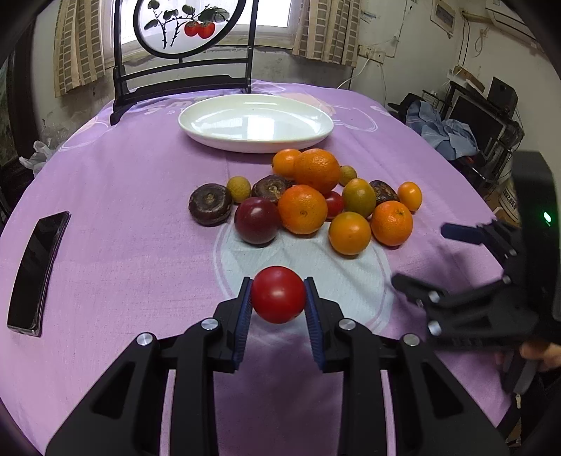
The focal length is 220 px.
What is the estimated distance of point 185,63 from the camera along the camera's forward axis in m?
0.368

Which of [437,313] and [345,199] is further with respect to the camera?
[345,199]

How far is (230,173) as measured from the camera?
24.6 cm

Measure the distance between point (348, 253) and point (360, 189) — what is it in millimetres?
69

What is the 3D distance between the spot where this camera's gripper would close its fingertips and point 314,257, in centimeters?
6.3

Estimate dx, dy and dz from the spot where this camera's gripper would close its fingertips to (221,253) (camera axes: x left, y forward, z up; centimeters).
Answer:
(4.6, 4.5, 1.6)

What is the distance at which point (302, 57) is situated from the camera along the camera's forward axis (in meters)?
0.875

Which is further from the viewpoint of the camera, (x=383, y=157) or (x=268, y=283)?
(x=383, y=157)

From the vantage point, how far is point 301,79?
0.982 m

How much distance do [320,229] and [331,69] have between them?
120.1 cm

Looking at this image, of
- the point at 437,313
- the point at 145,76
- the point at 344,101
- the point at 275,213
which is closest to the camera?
the point at 437,313

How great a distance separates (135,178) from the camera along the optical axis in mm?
227

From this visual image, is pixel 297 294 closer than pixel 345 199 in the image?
Yes

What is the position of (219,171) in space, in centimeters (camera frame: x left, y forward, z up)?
(7.0, 24.8, 7.3)

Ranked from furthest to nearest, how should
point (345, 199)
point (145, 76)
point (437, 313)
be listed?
point (145, 76), point (345, 199), point (437, 313)

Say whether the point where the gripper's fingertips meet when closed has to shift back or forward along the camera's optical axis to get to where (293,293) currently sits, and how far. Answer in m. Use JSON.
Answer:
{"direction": "back", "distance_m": 0.028}

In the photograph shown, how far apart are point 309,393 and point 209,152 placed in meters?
0.292

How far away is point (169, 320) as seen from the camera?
0.434 feet

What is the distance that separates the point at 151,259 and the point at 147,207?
0.226ft

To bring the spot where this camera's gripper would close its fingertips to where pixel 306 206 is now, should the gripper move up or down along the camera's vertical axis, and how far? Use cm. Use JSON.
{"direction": "up", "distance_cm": 5.5}

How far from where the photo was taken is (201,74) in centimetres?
85.2

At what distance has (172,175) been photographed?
236 mm

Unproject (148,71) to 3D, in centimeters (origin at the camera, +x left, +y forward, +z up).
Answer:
(31.6, 34.8, 39.3)

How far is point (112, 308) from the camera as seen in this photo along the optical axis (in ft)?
0.416

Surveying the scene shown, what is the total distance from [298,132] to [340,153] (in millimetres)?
79

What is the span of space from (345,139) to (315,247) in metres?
0.257

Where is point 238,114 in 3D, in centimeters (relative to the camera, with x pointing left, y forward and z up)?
(7.5, 36.9, 22.5)
